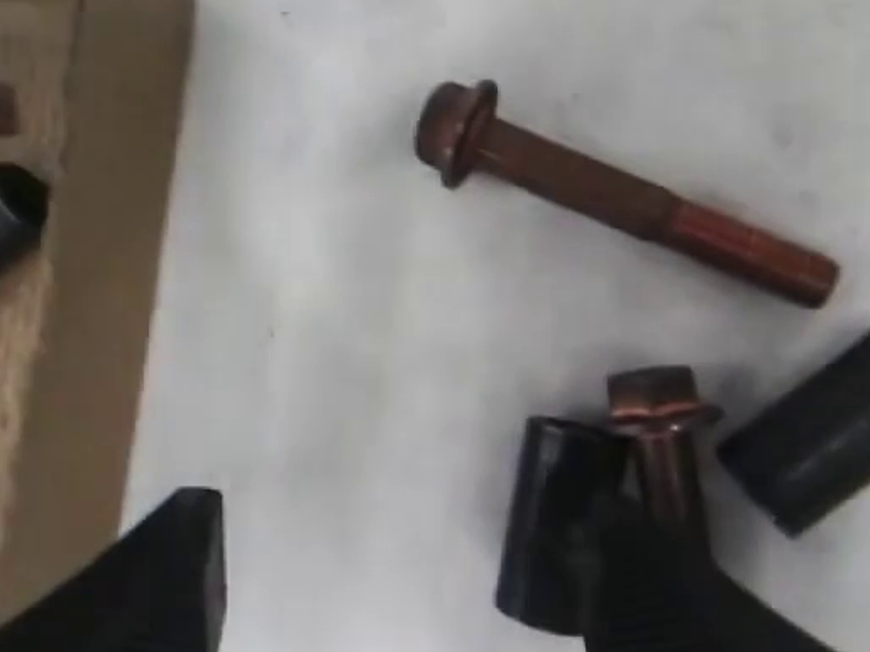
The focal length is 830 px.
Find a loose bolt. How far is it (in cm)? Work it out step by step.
Pixel: (620, 195)
Edge pixels: (423, 110), (793, 303)
Size in pixels = √((793 − 423)² + (303 − 110)²) = 417 px
Real size ≈ 7.2 cm
Distance = focal length × real size ÷ size in pixels = 830 × 7.2 ÷ 417 = 14.3 cm
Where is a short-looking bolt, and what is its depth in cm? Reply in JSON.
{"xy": [660, 402], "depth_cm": 13.9}
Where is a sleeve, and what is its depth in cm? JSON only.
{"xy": [556, 519], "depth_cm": 14.1}
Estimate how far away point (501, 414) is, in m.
0.161
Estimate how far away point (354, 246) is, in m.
0.172
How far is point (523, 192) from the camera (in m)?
0.161
